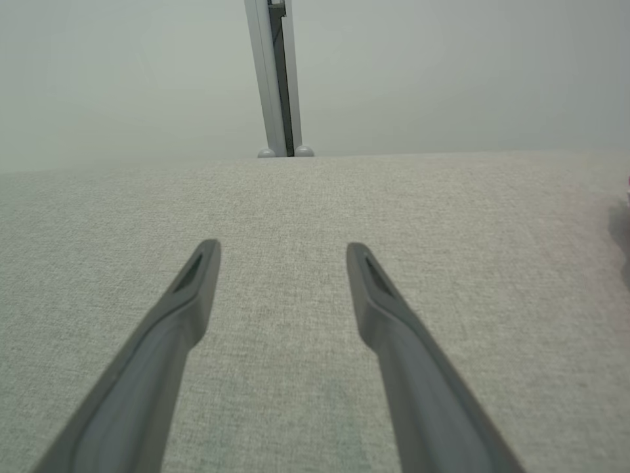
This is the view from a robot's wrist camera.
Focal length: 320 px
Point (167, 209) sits 271 mm from the camera.
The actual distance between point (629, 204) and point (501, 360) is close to 189 mm.
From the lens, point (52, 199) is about 311 mm away.
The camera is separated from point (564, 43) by 510 mm.
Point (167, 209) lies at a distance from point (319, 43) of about 423 mm.
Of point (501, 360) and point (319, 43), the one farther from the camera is point (319, 43).
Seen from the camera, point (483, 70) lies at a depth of 542 mm.
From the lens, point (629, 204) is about 245 mm away.
